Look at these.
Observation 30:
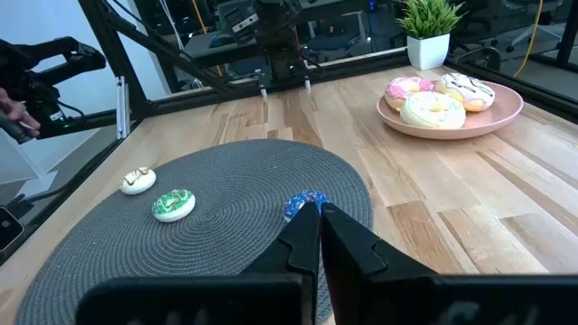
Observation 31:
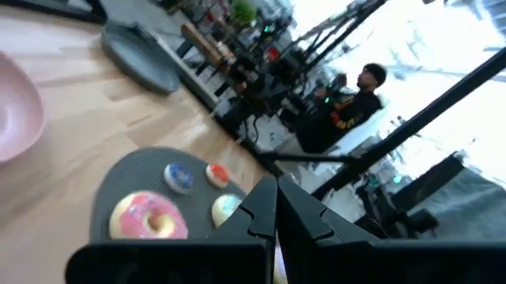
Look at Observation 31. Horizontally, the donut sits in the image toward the left.
